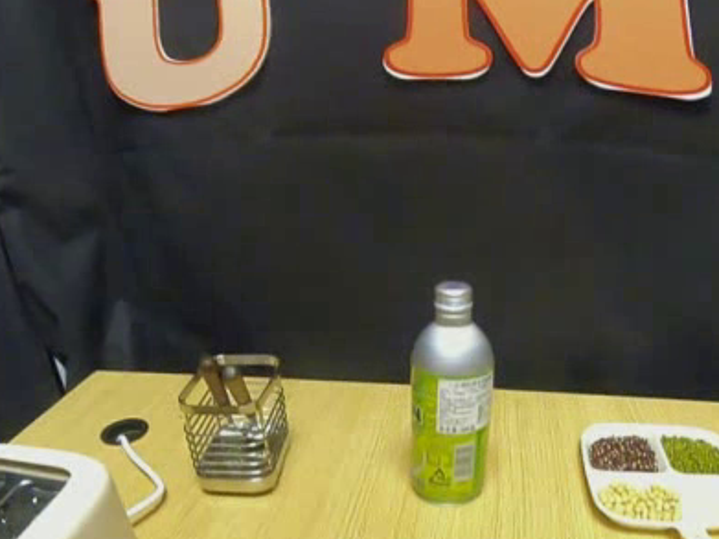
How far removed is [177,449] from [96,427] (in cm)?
12.6

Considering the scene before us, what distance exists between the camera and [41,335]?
938 mm

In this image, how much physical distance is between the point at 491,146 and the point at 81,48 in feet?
2.065

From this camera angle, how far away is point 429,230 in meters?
0.734

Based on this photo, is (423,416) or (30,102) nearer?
(423,416)

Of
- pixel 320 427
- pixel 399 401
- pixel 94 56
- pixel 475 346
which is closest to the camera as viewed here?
pixel 475 346

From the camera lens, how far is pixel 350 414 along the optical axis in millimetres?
634

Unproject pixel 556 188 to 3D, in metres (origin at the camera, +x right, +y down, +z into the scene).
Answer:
(0.222, -0.117, 0.672)

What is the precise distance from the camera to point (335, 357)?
32.66 inches

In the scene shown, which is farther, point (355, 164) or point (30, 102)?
point (30, 102)

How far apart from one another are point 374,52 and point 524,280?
363mm

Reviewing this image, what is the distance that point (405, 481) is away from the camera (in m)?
0.504

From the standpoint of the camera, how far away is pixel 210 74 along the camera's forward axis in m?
0.753

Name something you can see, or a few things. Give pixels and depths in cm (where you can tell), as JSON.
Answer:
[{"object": "wire basket", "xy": [236, 424]}, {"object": "green-labelled bottle", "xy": [451, 396], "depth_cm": 43.7}]

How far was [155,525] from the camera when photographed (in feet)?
1.449

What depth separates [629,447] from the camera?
515 mm

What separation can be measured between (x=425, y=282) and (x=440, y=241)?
6.4 cm

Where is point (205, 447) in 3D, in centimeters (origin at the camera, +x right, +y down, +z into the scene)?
(-13.7, 17.3, 49.4)
